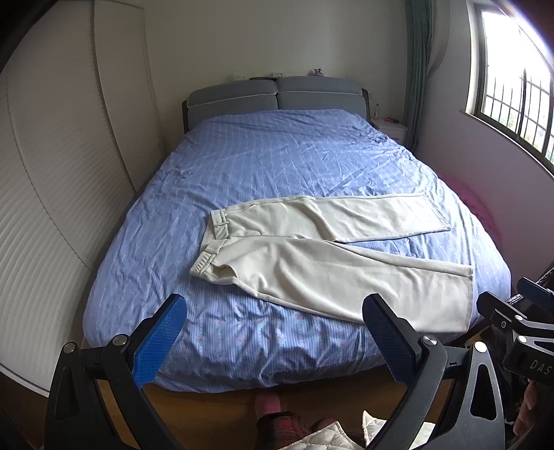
Operator: Depth of the surface at 348,253 from the viewer? No need to be exact.
Robot: The distance between the lens and the surface at 348,253 is 59 cm.
Operator: What's the range from the camera to the surface at 131,197? No need to be exact.
Robot: The camera's distance to the surface at 131,197 comes out to 159 cm.
Operator: How far does the camera sit from the surface at 132,251? No need to be exact.
Robot: From the lens, the surface at 132,251 is about 68 cm away.
Operator: What's the as-the-crow-flies distance from the surface at 364,263 to the surface at 131,197? No need to be exact.
Robot: A string stretched from the surface at 364,263 to the surface at 131,197 would measure 190 cm.
Operator: In this picture, how far from the camera is the surface at 173,135? No need to be exact.
Robot: Looking through the camera, the surface at 173,135 is about 215 cm away.
